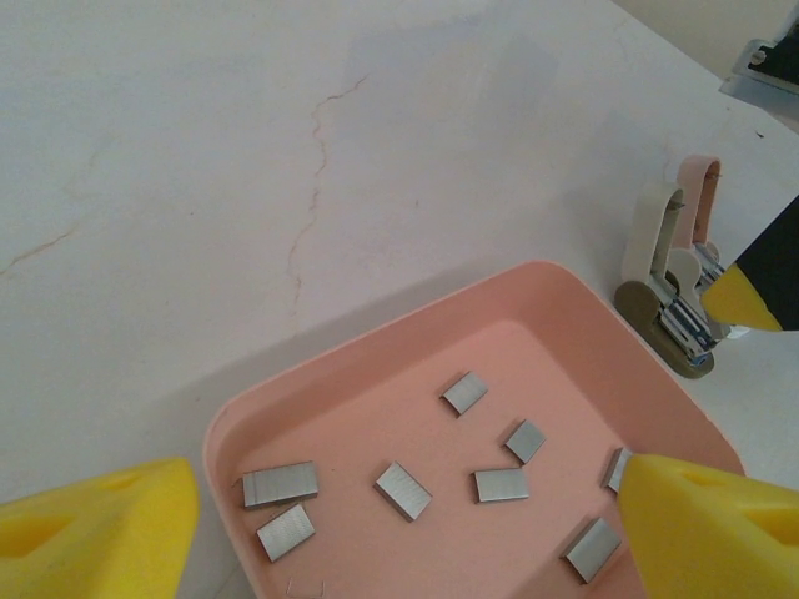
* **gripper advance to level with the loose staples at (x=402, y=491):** 0.071m.
